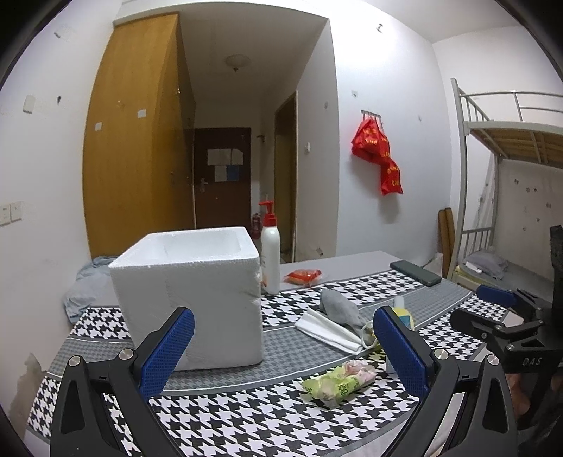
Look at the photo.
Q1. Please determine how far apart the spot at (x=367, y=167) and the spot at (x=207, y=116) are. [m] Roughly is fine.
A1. 3.16 metres

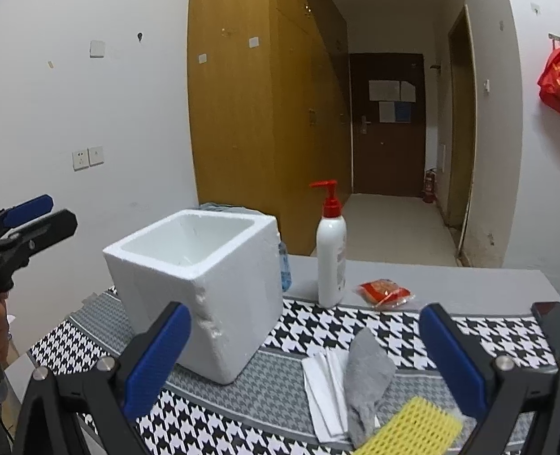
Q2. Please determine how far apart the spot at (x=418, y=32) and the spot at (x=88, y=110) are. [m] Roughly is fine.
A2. 3.82 metres

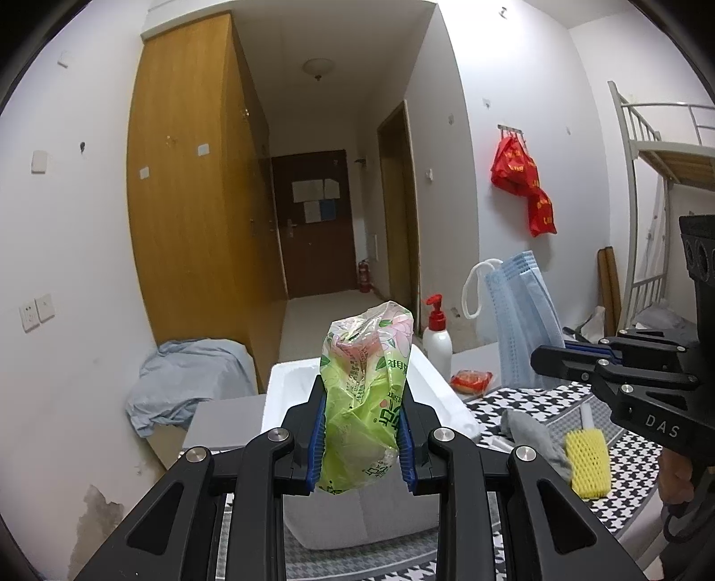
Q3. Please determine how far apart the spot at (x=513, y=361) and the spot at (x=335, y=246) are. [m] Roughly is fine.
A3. 3.78 metres

